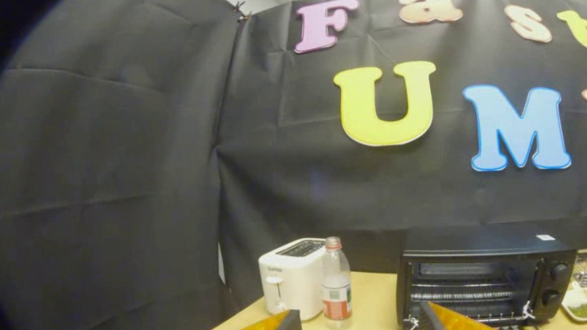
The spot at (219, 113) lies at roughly 1.068 meters from the camera.
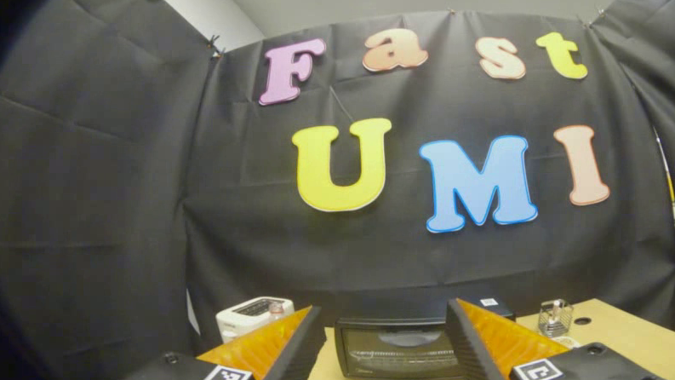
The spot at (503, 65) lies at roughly 0.852 meters from the camera.
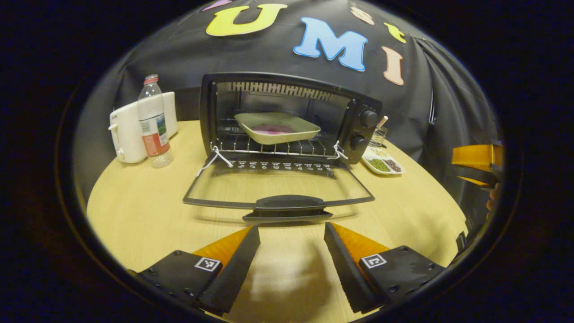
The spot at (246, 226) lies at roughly 0.186 meters from the camera.
